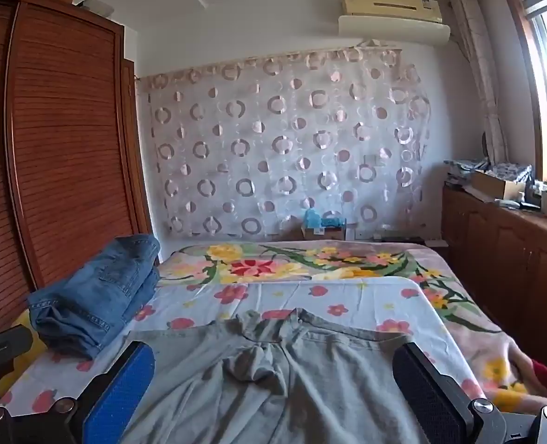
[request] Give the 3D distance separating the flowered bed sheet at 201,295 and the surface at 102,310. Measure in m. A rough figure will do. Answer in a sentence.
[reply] The flowered bed sheet at 201,295 and the surface at 102,310 sit about 0.16 m from each other.
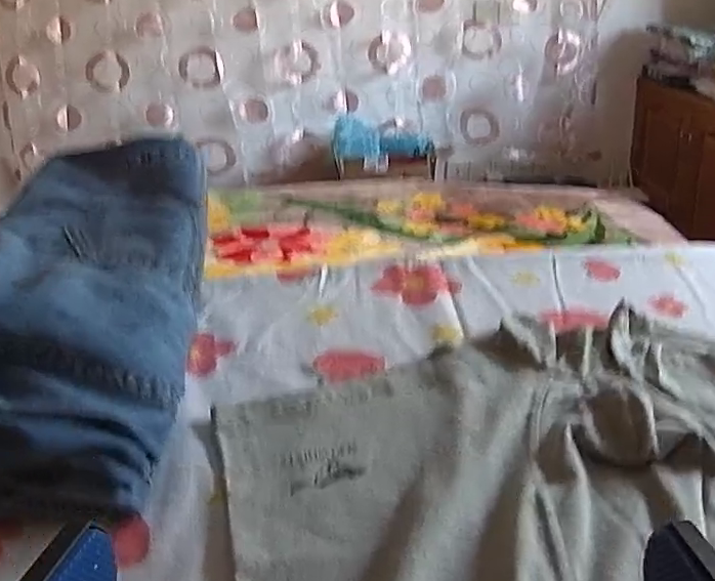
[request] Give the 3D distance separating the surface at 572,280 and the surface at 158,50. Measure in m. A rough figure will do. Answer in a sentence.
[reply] The surface at 572,280 and the surface at 158,50 sit about 1.77 m from each other.
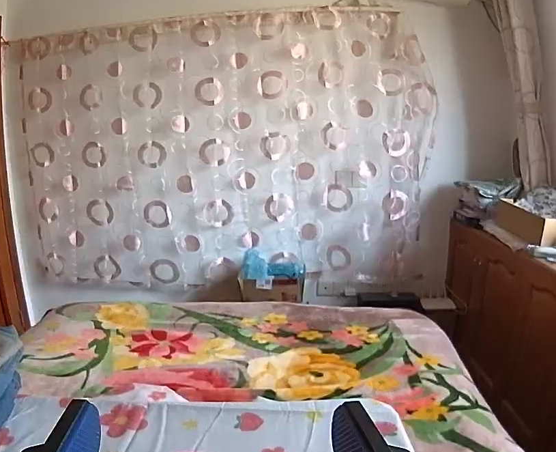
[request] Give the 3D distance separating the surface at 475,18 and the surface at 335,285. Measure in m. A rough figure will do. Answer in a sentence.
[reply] The surface at 475,18 and the surface at 335,285 sit about 1.69 m from each other.
